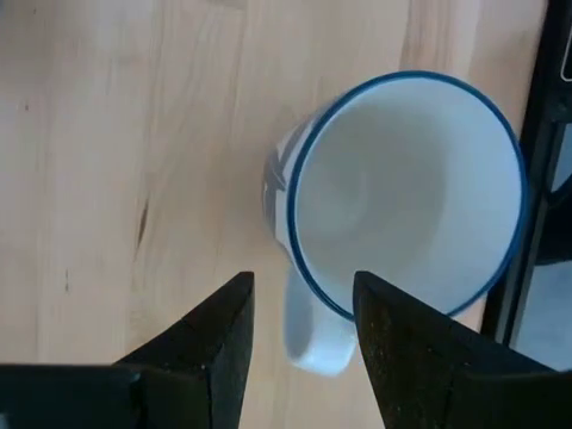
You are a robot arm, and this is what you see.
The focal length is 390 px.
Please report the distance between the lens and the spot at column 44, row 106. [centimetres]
approx. 19.6 centimeters

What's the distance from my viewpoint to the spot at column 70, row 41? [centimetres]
approx. 19.6 centimeters

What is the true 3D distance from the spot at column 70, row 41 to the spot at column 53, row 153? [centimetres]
approx. 5.9 centimeters

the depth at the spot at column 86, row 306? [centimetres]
approx. 21.4 centimeters

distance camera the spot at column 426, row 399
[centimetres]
approx. 6.8 centimeters

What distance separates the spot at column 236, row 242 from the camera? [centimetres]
approx. 23.1 centimeters

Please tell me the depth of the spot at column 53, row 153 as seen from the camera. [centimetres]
approx. 20.0 centimeters

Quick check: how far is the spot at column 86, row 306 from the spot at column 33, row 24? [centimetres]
approx. 15.3 centimeters

